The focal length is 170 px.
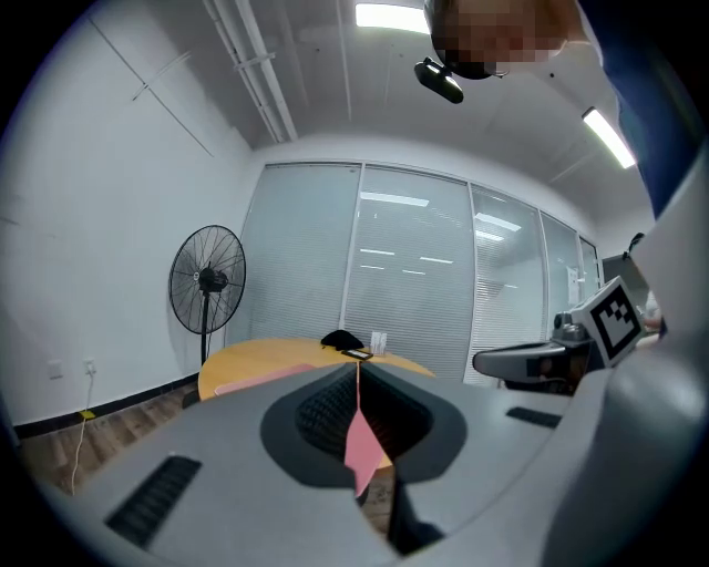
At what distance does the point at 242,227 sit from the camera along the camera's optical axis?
4.482 feet

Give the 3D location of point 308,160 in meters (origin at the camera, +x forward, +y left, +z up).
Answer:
(1.431, 0.471, 1.238)

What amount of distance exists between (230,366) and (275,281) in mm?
929

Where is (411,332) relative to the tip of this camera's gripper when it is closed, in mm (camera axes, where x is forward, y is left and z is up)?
(1116, -426, -336)

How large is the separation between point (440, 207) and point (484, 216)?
0.489 m

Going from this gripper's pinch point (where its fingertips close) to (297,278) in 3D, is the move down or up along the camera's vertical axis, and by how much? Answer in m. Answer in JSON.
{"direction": "up", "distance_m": 0.086}

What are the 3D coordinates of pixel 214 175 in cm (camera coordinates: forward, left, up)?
(107.6, 126.3, 96.3)

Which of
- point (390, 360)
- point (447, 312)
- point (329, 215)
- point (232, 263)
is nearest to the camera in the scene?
point (390, 360)

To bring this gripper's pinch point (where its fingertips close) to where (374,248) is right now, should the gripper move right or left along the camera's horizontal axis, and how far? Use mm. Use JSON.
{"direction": "right", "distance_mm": 150}

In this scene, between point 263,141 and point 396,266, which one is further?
point 263,141

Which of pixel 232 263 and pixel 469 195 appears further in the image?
pixel 469 195

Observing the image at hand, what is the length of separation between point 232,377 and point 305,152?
78.30 inches

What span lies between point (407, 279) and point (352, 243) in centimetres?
52.3

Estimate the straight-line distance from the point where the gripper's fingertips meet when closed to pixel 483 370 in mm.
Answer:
151

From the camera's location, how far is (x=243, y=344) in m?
0.708

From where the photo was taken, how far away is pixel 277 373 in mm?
509

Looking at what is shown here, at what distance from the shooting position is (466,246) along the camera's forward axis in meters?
1.299

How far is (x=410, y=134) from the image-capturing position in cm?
147.1

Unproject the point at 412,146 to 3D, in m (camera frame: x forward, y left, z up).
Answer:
(1.448, -0.614, 1.460)

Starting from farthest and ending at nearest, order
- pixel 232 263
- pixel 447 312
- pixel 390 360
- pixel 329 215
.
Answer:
pixel 329 215, pixel 447 312, pixel 232 263, pixel 390 360

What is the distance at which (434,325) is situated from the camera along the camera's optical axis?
4.022ft

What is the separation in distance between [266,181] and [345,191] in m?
0.850

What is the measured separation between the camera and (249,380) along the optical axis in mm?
416

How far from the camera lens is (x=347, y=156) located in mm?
1444

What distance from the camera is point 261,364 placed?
21.48 inches

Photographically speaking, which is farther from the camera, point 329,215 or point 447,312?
point 329,215

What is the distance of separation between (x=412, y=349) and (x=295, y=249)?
124.6 cm
